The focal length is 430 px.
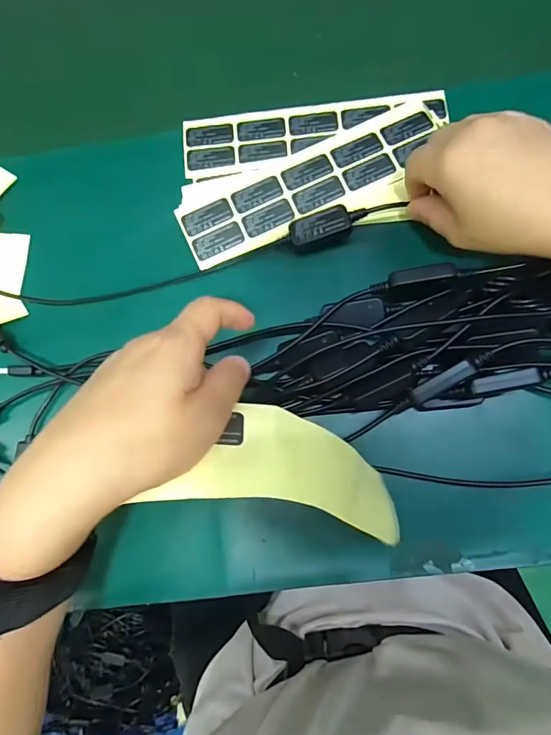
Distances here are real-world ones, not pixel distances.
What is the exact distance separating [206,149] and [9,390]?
234mm

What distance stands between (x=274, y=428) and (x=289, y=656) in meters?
0.203

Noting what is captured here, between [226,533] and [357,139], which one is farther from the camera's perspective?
[357,139]

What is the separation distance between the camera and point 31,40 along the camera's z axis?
625mm

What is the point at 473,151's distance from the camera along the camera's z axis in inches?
8.89

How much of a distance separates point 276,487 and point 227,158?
257 millimetres

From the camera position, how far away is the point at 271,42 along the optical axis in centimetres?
75.6

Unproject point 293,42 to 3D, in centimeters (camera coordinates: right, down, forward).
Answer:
(3.1, -57.3, 75.5)

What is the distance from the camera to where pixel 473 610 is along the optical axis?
1.148 feet

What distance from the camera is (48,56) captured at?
2.118ft

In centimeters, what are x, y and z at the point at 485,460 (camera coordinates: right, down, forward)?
(14.3, 6.3, 29.0)

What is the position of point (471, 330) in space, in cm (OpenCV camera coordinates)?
(12.1, -2.3, 26.5)

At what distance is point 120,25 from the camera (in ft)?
2.266

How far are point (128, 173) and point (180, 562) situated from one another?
0.371 meters

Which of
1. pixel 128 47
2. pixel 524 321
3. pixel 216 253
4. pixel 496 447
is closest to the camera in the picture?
pixel 524 321

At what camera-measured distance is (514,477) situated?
28.3cm

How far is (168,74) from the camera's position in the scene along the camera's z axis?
75.2 centimetres

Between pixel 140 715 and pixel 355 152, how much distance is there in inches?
39.28

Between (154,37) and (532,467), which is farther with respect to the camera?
(154,37)

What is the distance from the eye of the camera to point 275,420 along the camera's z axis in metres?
0.226

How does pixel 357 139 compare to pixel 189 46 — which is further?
pixel 189 46

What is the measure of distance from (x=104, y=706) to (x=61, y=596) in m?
0.849

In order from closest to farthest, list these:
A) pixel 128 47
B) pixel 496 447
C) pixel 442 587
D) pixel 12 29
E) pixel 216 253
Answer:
pixel 496 447, pixel 216 253, pixel 442 587, pixel 12 29, pixel 128 47
